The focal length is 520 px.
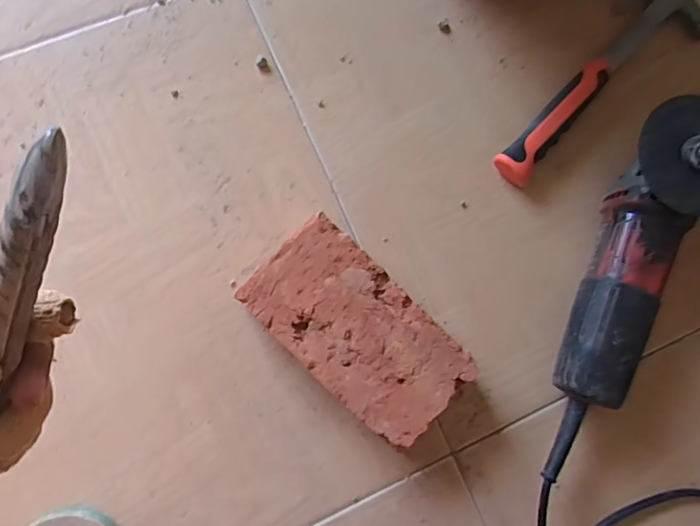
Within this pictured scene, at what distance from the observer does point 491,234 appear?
0.49 meters

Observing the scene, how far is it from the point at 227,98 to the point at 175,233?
0.14 meters

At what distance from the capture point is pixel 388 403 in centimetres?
41.9

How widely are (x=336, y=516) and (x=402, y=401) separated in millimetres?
125

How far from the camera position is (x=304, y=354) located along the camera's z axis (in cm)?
42.1

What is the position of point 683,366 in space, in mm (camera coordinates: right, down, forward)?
(309, 95, 484)

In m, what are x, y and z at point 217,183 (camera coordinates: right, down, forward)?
(-0.122, -0.073, 0.475)

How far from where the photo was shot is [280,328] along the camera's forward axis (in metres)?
0.42

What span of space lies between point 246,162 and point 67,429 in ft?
0.91

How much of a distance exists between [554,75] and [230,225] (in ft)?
1.14

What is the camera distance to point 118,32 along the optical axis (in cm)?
48.4

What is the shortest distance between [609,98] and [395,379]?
35.0cm

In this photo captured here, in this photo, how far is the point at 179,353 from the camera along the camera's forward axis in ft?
1.49

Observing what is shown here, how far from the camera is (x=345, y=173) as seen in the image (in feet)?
1.59

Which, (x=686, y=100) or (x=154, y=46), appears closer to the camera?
(x=686, y=100)

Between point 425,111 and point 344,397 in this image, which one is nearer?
point 344,397

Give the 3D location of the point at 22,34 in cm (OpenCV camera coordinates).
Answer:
(-30.7, -21.4, 47.7)

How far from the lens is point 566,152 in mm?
505

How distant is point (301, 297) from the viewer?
0.42 metres

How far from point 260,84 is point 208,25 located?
3.07 inches
